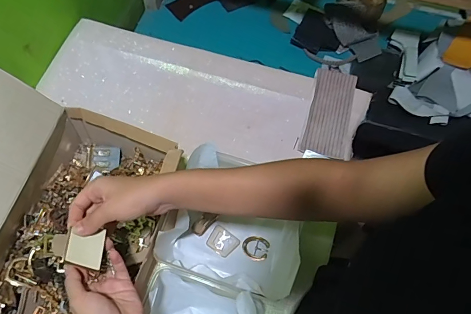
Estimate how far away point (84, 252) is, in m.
0.396
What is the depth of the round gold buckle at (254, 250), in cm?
58.5
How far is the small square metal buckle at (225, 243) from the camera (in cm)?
58.4
